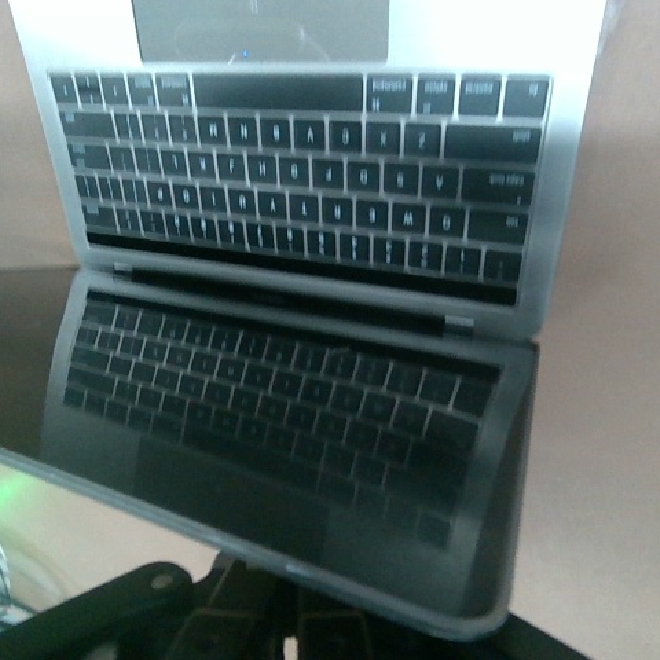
estimated width of the keyboard near [391, 179] - 0.10 m.
